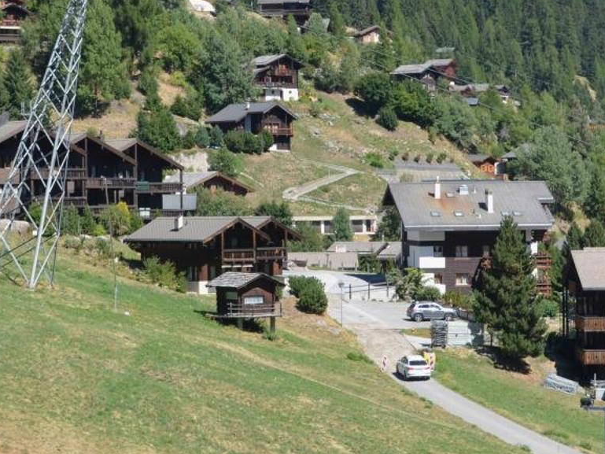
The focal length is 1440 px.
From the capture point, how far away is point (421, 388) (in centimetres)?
7495

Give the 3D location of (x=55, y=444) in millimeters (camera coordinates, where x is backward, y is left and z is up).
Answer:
(-43125, 7408, -6530)

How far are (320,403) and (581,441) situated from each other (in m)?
16.3

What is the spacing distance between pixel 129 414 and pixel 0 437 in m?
6.95

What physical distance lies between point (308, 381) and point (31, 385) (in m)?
17.6

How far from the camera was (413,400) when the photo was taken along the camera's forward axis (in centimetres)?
6922

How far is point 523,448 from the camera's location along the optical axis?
61715 millimetres

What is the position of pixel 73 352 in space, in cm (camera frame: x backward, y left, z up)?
(-5382, 858, -472)

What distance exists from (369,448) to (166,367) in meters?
8.75

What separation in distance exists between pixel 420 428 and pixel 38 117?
3129 cm

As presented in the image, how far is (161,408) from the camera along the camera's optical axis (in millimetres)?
49816

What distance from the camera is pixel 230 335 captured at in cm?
7349

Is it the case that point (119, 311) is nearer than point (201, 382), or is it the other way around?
point (201, 382)

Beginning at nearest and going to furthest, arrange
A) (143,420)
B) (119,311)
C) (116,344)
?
(143,420) → (116,344) → (119,311)

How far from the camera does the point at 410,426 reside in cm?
5804

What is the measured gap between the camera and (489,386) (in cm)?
7893

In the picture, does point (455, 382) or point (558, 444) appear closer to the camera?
point (558, 444)

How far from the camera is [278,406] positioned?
179 ft

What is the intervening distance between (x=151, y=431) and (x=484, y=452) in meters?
15.5

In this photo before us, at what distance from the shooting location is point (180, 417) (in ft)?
162

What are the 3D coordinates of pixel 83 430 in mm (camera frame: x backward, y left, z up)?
(-45518, 6921, -6417)

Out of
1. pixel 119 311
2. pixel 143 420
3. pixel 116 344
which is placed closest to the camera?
pixel 143 420

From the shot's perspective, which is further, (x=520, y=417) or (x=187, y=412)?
(x=520, y=417)
